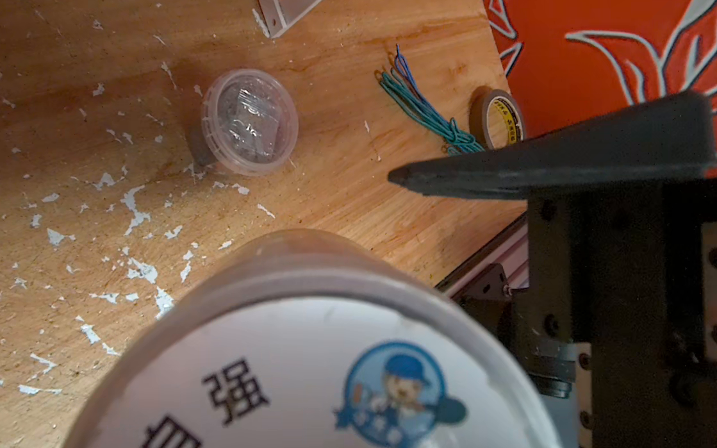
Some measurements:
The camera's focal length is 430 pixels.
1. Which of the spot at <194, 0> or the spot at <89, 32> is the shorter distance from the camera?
the spot at <89, 32>
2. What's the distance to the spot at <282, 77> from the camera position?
385 mm
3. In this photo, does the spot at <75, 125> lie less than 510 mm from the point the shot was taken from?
yep
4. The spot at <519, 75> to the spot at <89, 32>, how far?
604 mm
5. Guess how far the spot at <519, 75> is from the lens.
689 mm
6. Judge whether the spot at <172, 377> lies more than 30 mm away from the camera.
yep
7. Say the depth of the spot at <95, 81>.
279 mm
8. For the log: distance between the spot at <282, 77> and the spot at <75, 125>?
180 mm
